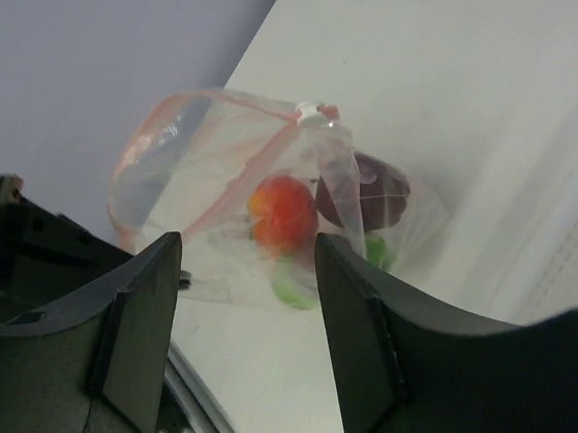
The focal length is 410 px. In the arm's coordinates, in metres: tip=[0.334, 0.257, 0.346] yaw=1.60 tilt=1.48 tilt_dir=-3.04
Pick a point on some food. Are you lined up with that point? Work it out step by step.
Food: pixel (382, 195)
Going straight down, the gripper lands at: (478, 364)
Offset right in the picture ~ -0.016 m
Offset up in the picture ~ 0.131 m
Picture right, in the arm's axes = (cos(yaw), sin(yaw)) = (cos(1.60), sin(1.60)) = (-0.029, 1.000)
Picture up, in the arm's axes = (-sin(yaw), cos(yaw)) = (-1.000, -0.029)
Move = offset right * picture right + offset up * picture up = -0.016 * (-0.029, 1.000) + 0.131 * (-1.000, -0.029) = (-0.131, -0.020) m
Target = tip + move = (0.334, 0.257) + (-0.131, -0.020) = (0.203, 0.237) m
Distance to move = sqrt((-0.131)**2 + (-0.020)**2) = 0.133 m
Lined up (within 0.02 m)? 0.133 >= 0.02, so no
